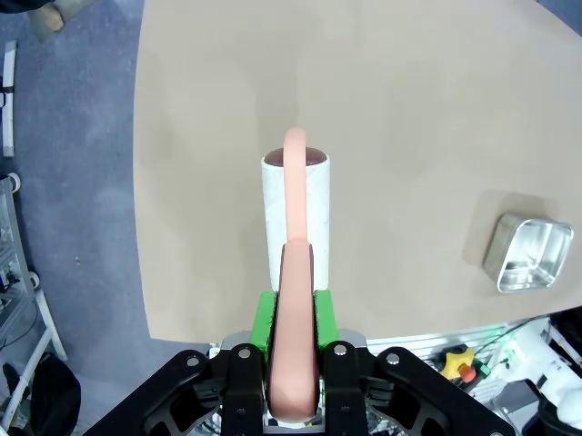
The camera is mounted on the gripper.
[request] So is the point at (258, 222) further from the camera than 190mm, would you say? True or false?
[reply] true
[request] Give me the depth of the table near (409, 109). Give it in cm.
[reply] about 37.3cm
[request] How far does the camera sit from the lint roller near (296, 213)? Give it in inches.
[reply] about 6.8in
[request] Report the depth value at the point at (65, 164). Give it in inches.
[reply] about 45.0in
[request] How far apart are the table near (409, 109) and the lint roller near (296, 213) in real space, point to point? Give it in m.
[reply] about 0.282m
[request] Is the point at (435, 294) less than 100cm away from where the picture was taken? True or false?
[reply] true
